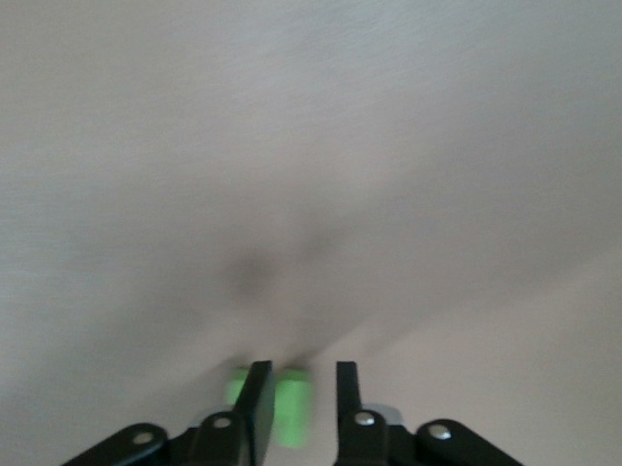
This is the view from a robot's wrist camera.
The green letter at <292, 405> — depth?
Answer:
0.179 meters.
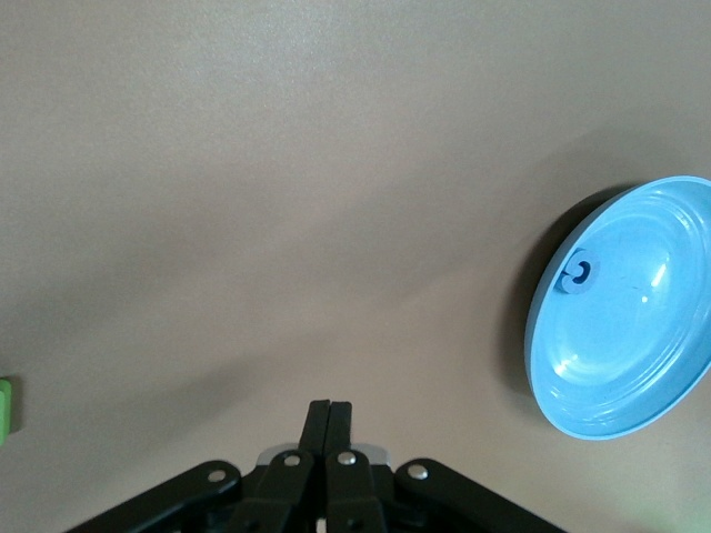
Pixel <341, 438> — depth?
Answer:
0.130 meters.
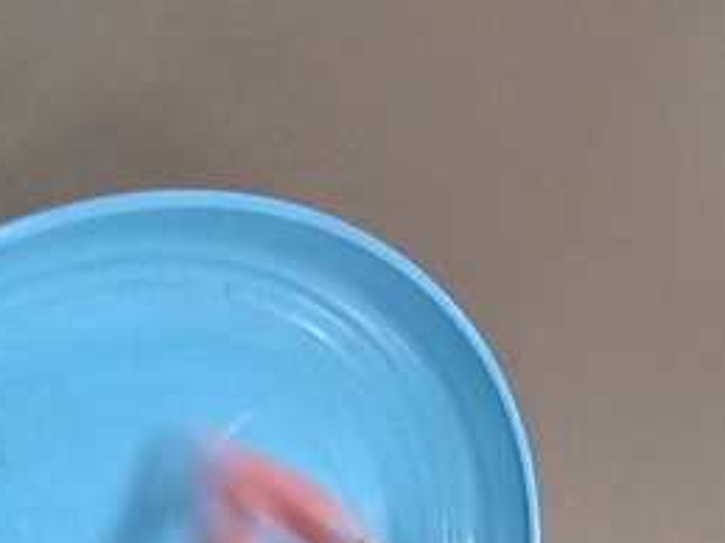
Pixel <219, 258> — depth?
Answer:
0.231 meters.
